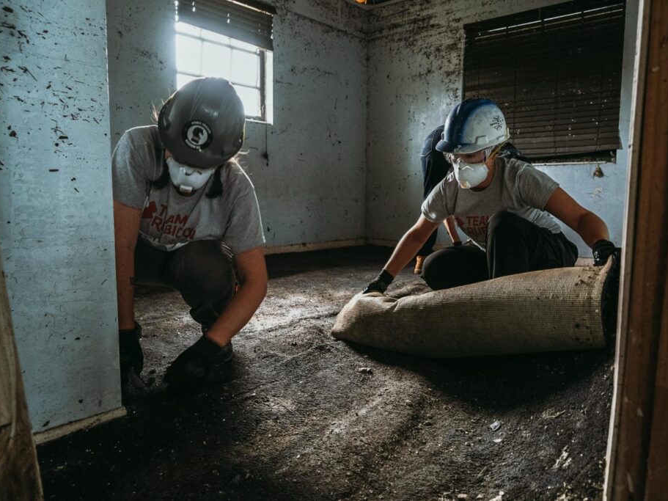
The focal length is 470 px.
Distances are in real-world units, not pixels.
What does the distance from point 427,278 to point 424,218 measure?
32cm

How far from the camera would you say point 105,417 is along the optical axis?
1246 millimetres

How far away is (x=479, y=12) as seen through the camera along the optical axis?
4486 millimetres

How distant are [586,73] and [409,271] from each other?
7.35 ft

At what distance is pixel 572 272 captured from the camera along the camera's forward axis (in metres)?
1.43

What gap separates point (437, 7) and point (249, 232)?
4242 millimetres

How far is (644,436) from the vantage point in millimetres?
641

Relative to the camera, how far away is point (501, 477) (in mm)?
1055

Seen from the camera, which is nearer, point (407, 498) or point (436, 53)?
point (407, 498)

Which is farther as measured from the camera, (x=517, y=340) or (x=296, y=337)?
(x=296, y=337)

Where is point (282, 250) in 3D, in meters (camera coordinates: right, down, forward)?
(-0.52, 0.00, 4.75)

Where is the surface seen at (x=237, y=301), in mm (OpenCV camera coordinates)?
(-293, 154, 1438)

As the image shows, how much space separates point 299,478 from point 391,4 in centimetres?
518

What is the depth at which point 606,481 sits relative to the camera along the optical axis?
2.28 feet

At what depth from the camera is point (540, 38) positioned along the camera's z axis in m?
4.17

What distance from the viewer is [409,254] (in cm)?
203

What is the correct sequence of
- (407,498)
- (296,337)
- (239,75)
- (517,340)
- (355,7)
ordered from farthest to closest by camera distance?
(355,7)
(239,75)
(296,337)
(517,340)
(407,498)

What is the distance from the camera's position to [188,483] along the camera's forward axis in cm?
103

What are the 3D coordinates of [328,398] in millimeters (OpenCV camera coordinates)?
(-18, 461, 1465)

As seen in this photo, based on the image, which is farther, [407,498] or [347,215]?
[347,215]

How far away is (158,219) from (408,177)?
3912mm

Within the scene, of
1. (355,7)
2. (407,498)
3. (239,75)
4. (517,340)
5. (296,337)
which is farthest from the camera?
(355,7)

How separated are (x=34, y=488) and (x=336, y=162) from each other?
4714 mm
